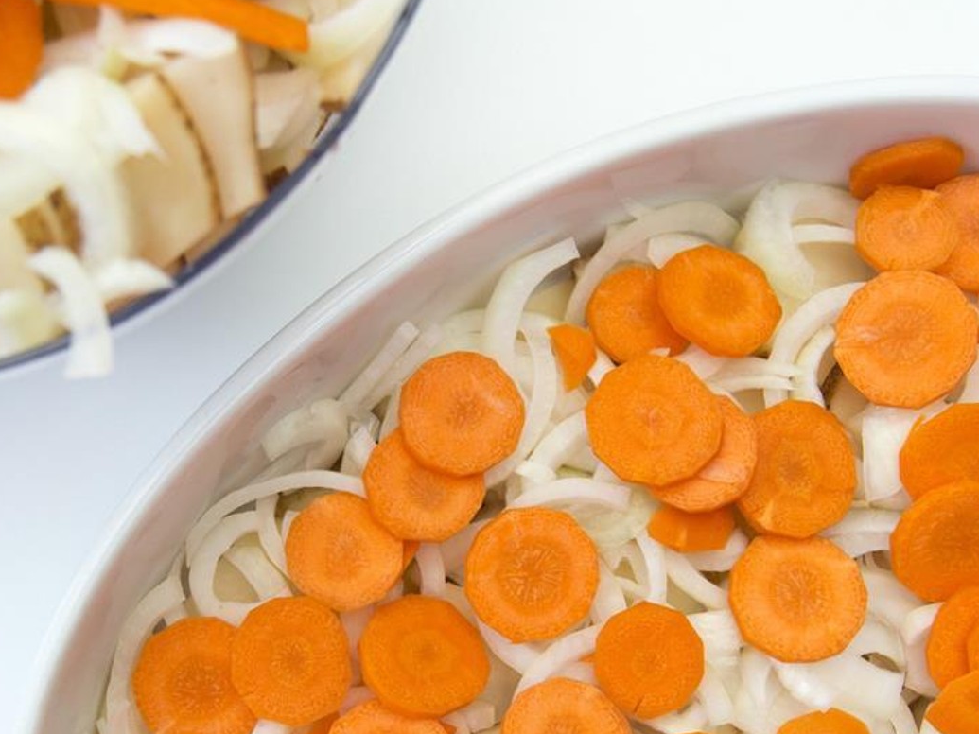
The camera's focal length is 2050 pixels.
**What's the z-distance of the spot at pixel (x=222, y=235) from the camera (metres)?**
I'd say 0.383 m.

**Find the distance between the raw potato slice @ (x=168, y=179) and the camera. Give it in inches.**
Around 14.8 in.

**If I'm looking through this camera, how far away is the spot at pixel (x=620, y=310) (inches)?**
Maybe 16.7 in.

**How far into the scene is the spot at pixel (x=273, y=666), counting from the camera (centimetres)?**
Approximately 41.6 cm.

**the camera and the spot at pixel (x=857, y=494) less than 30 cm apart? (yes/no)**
No

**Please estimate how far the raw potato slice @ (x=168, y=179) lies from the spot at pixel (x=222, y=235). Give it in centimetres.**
It comes to 1.5 cm.

